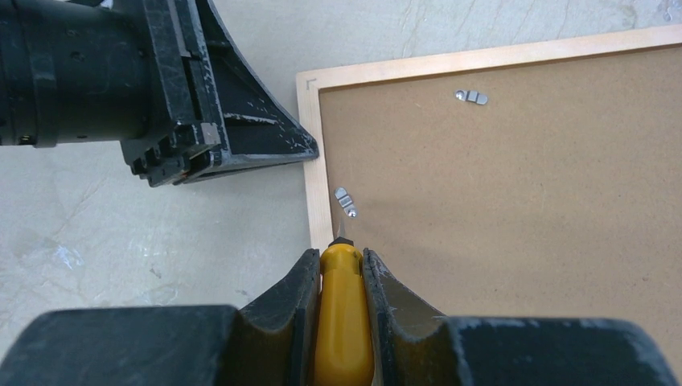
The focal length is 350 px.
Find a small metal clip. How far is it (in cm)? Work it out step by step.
Pixel: (344, 199)
Opposite edges: (337, 188), (355, 217)
Apparent size = √((355 - 337)² + (217 - 188)²) = 34 px
Actual size ≈ 2.3 cm
Distance from the camera = focal length × actual size / apparent size = 350 × 2.3 / 34 = 23.7 cm
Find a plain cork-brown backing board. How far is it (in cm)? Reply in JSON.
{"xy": [515, 192], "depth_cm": 23.5}
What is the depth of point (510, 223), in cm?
23.2
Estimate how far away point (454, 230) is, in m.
0.23
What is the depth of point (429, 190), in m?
0.24
